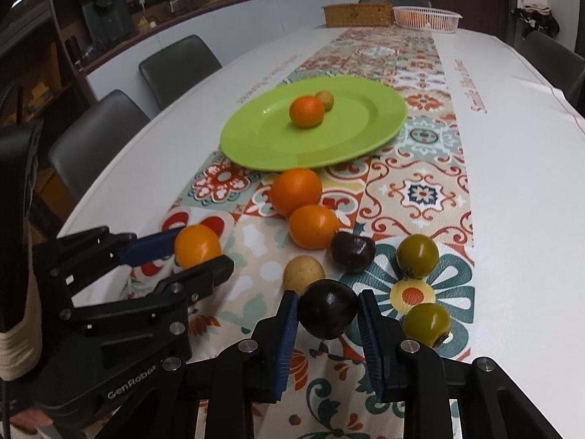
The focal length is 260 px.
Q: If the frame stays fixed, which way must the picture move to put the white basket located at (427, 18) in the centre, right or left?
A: Left.
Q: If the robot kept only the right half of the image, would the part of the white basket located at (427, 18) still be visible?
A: Yes.
